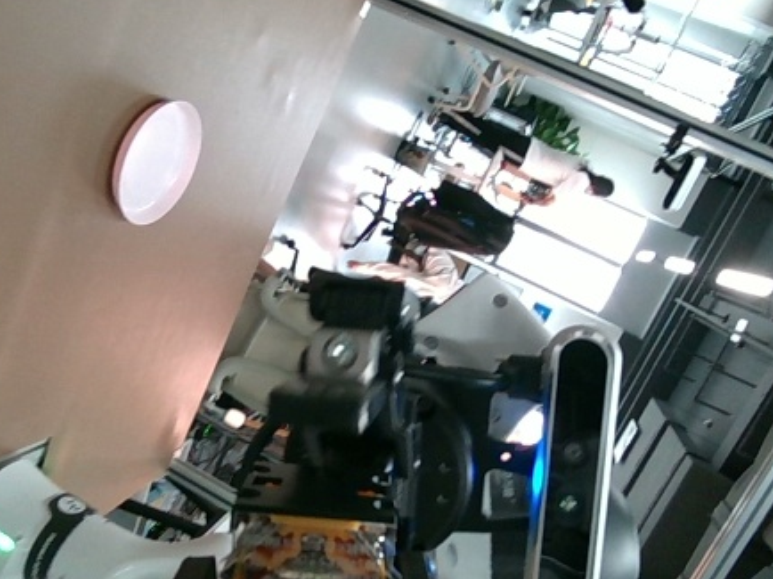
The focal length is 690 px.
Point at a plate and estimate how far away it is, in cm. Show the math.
Location: (155, 161)
Edge pixels: (135, 223), (175, 102)
Size in pixels = √((175 − 135)² + (223 − 102)²) = 127 px
True size ≈ 17.8 cm
Depth = focal length × true size / size in pixels = 690 × 17.8 / 127 = 96.7 cm
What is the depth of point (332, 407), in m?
0.20
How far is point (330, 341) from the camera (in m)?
0.22
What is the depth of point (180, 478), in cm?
157.2
